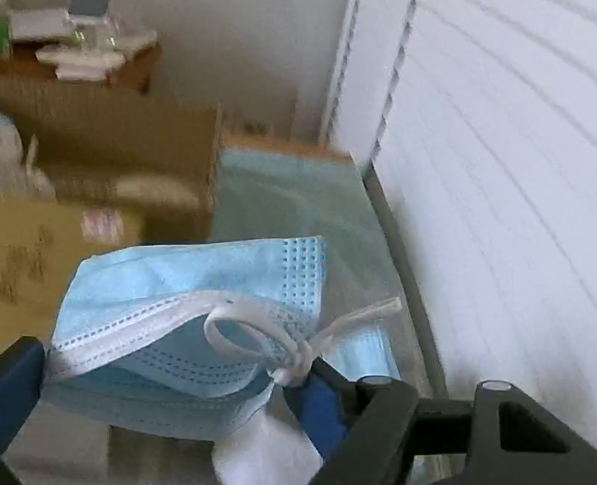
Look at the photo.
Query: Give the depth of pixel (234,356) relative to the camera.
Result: 12.1 cm
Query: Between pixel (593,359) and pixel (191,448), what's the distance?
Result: 18.5 cm
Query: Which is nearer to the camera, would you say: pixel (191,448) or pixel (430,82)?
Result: Pixel (191,448)
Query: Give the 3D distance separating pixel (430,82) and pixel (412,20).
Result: 9.2 cm
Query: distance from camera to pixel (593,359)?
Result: 20.1 cm
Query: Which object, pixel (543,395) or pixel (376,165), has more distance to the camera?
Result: Pixel (376,165)
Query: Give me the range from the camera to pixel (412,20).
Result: 47.8 cm
